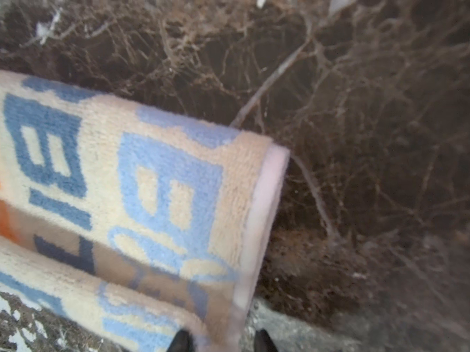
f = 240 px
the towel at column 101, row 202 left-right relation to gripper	left
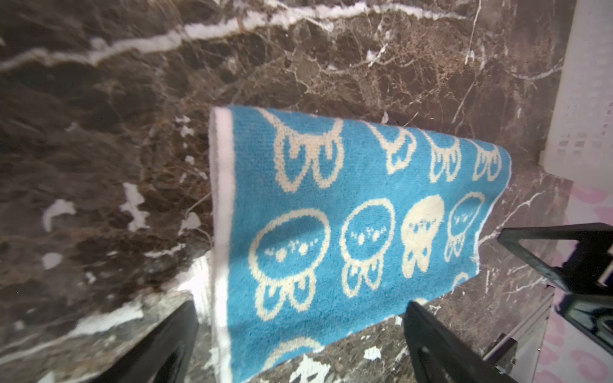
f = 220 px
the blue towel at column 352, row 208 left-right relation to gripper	right
